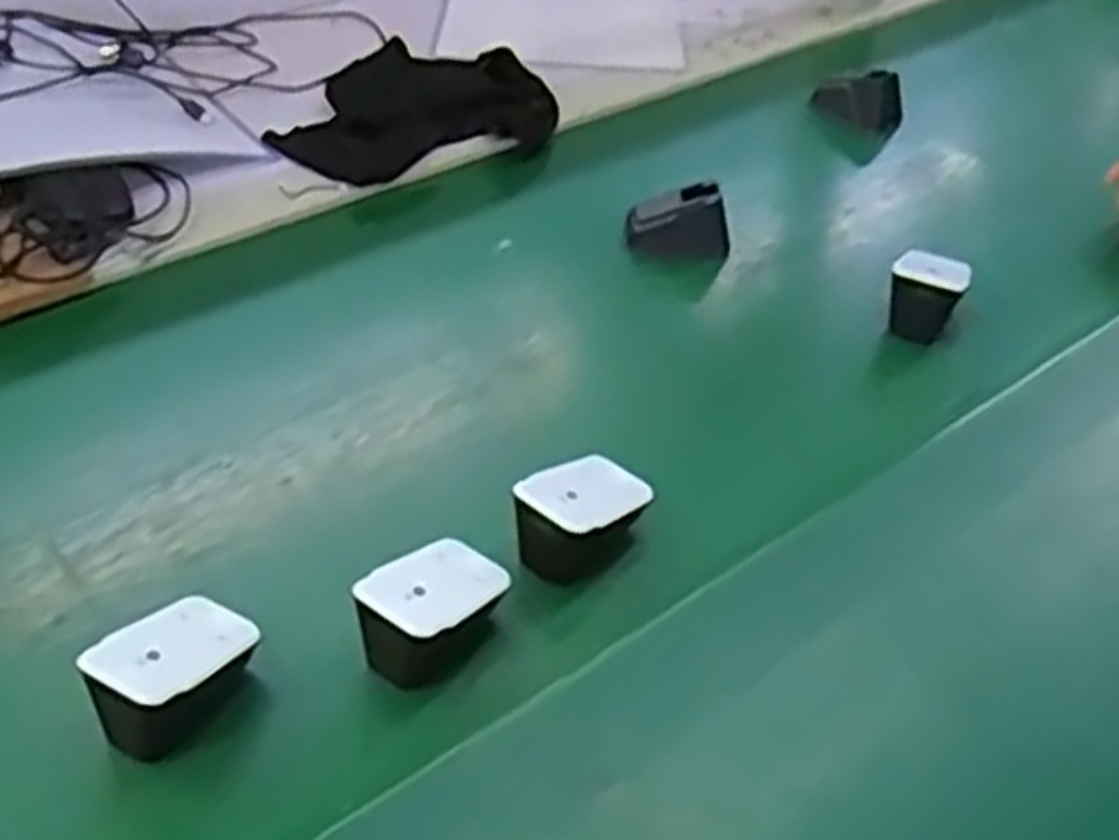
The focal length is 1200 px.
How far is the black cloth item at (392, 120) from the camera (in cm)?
87.8
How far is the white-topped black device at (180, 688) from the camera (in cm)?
49.6
